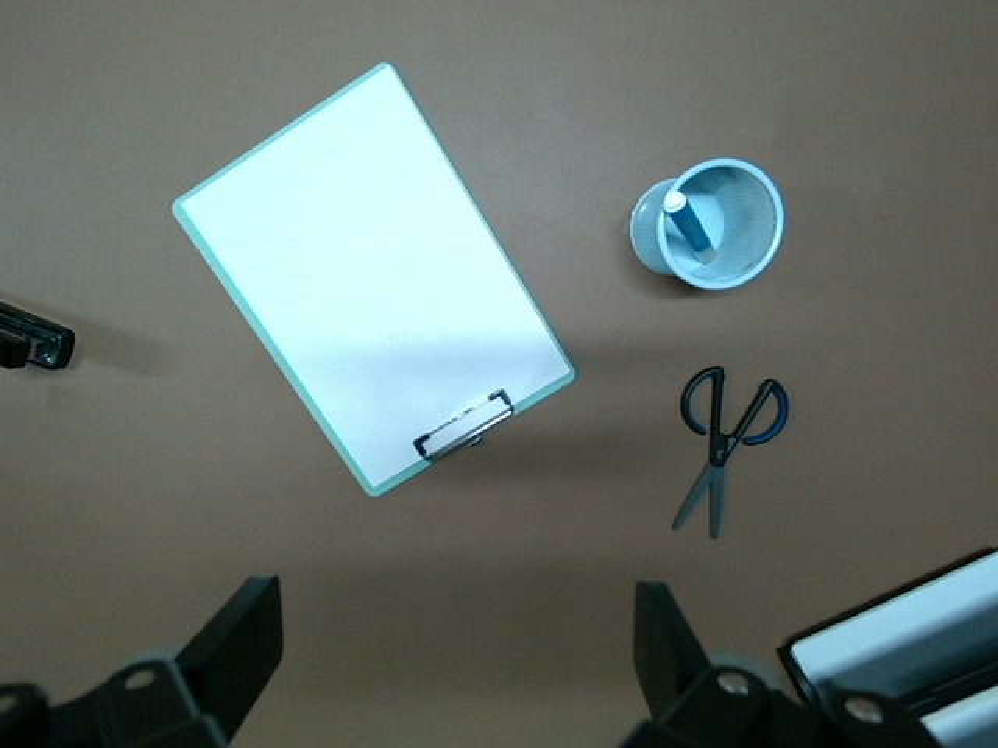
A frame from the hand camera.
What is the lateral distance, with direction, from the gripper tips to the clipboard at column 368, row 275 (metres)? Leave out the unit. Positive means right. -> -0.101
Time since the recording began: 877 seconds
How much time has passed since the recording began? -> 877 seconds have passed since the recording began.
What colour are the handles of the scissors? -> Black and dark blue
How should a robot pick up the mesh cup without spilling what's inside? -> Grip it gently and keep it upright
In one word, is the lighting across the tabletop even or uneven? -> Uneven
